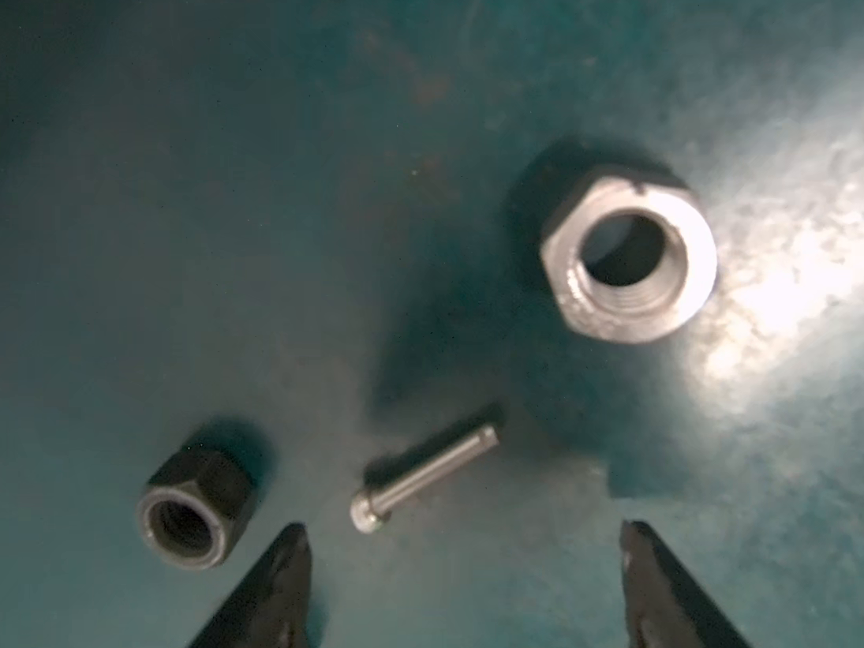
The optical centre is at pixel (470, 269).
Query: camera frame is x right, y down, z forward. where is the silver nut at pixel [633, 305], in cm?
Result: 2.7, 0.7, 8.6
Query: Give three numbers, x, y, z, in cm: the position of the thin silver screw relative to the camera, with axes x right, y down, z forward.
Result: -1.9, 4.7, 11.2
